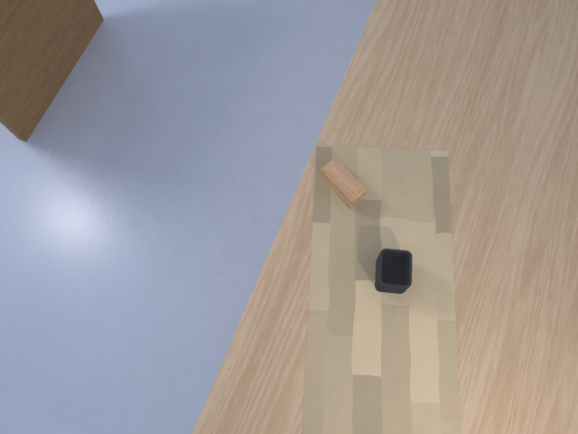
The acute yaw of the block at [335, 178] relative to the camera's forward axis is 36°.
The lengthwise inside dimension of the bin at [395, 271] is 62 mm.
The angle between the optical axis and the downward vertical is 20°.
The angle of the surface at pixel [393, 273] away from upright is 90°.
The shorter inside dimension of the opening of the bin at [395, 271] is 51 mm.
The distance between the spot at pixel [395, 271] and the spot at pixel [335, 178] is 218 mm.
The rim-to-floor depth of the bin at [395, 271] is 51 mm.
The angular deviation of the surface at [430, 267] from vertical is 90°.
